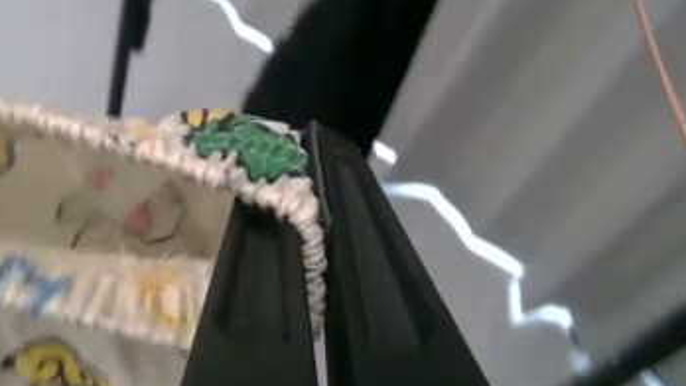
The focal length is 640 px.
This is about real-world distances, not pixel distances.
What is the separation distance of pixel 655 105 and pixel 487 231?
46.7 cm

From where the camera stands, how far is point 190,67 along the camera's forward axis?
160.5 centimetres

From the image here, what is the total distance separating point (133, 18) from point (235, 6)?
37.44 inches

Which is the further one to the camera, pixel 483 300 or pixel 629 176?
pixel 483 300

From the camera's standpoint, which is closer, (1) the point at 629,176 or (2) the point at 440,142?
(1) the point at 629,176

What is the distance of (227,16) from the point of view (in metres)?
1.775

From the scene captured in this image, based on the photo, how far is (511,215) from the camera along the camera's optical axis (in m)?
1.483

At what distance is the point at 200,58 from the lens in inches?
64.52

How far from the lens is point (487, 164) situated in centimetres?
146.9

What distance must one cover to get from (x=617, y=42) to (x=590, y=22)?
0.192 feet

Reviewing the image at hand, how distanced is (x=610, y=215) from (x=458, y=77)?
0.399 meters

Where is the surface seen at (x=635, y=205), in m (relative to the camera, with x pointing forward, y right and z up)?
(1.276, 0.533, -0.021)

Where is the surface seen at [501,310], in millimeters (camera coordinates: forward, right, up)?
(1466, 336, -252)

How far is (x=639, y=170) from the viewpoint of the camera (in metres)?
1.255

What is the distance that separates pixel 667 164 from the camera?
1.217 m

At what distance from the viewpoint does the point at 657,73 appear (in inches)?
46.47

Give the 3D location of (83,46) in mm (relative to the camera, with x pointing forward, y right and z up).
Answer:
(1504, -642, 365)

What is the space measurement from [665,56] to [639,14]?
8.2cm

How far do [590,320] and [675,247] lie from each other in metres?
0.254

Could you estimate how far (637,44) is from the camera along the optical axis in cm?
117.6
